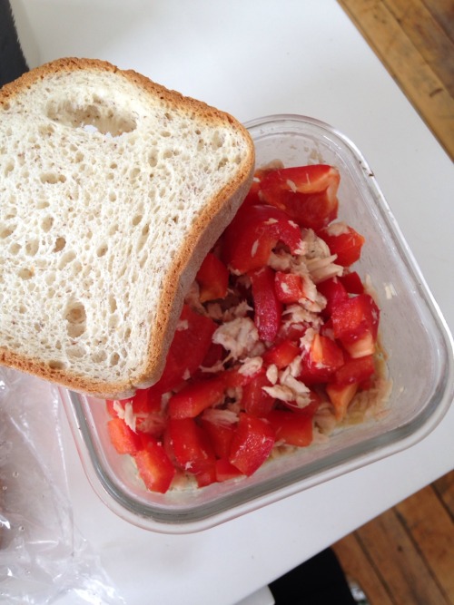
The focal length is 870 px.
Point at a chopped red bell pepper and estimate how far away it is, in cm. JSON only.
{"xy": [185, 344], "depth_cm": 39.3}
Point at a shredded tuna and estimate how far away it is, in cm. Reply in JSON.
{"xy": [237, 336], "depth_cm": 39.6}
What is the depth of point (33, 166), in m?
0.389
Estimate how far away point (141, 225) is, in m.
0.385
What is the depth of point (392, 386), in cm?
40.7
